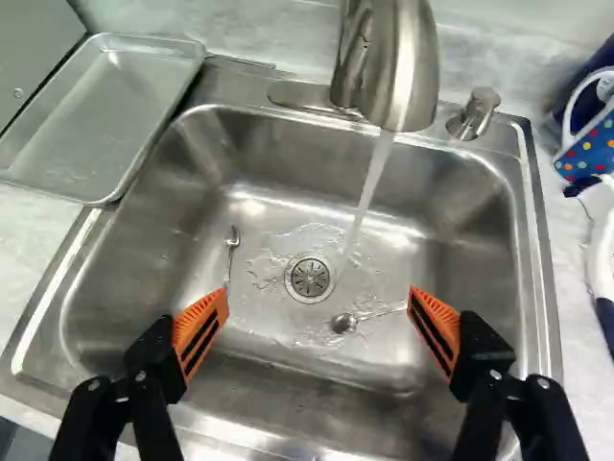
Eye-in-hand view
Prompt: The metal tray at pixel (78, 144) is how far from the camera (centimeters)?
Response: It's 34.1 centimeters away.

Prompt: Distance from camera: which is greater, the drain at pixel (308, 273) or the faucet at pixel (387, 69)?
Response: The drain sits farther back.

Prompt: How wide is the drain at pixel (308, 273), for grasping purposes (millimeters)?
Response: The drain at pixel (308, 273): about 101 millimeters.

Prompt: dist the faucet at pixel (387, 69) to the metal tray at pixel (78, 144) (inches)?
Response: Estimated: 18.0 inches.

